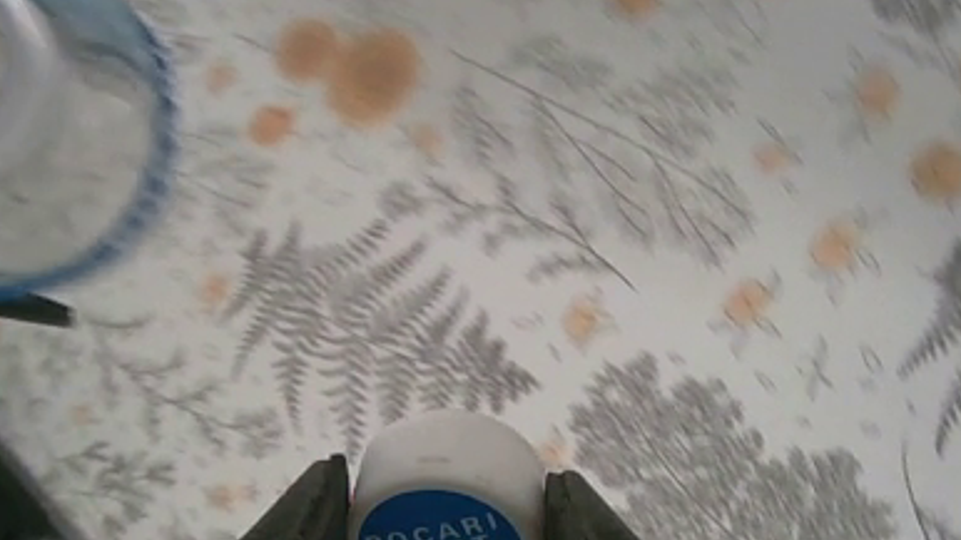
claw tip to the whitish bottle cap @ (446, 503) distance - 13 mm
